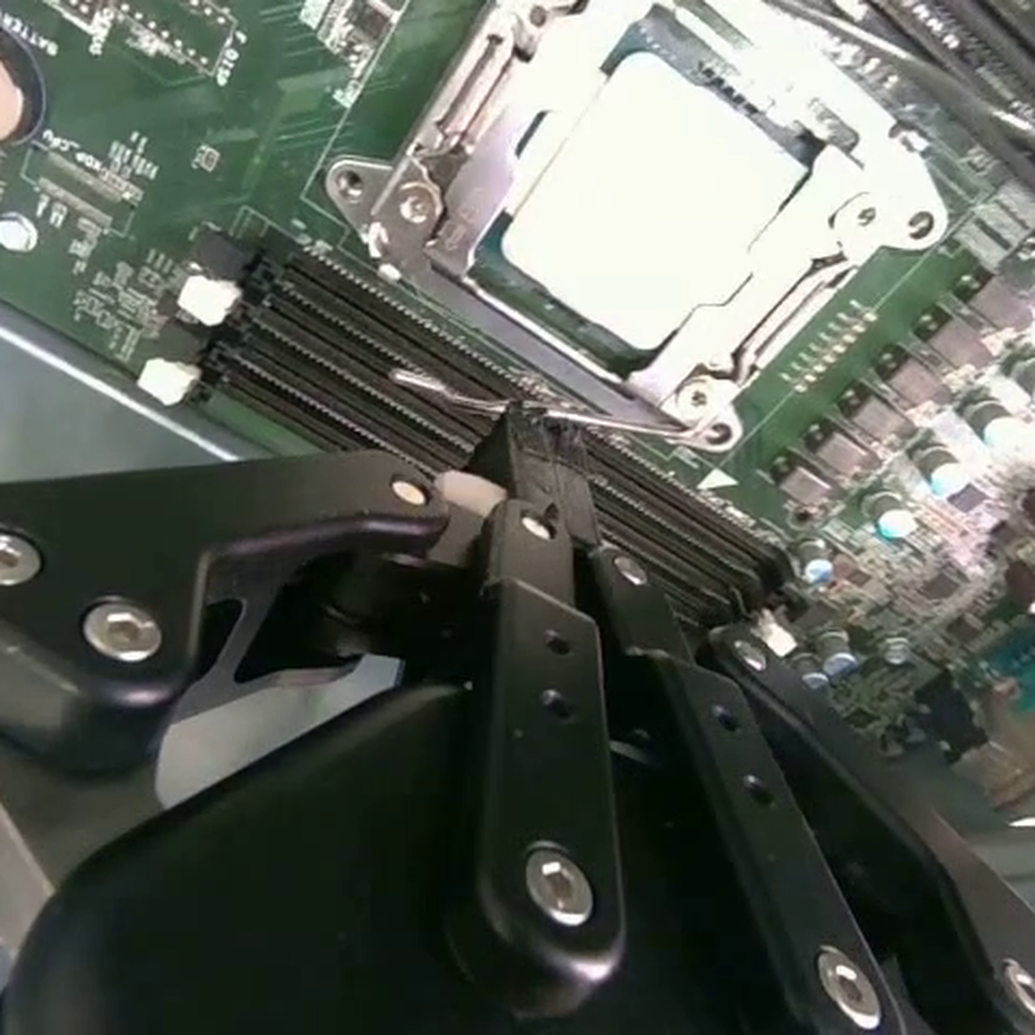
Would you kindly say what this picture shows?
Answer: A black mechanical gripper reaches over a green computer circuit board with a processor in a metal socket frame.
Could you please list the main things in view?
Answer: Circuit board, processor in its socket, memory slots, black gripper
need distance the thin grey metal cpu cover located at (x=863, y=214) to the pale silvery-beige square cpu located at (x=658, y=197)
[centimetres] Round it.
Answer: 4
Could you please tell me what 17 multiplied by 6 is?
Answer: 102
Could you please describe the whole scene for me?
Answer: A green motherboard fills the upper part of the view, with a brightly lit square processor held in a metal frame and a row of long dark memory slots beside it. Black gripper fingers with silver screws fill the lower part and extend over the slots. Small electronic components are spread across the right side of the board.
will need to grip the pale silvery-beige square cpu located at (x=658, y=197), how wide is it
[centimetres] Round it.
Answer: 4
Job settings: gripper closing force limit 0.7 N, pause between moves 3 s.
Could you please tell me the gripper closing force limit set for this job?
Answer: 0.7 N
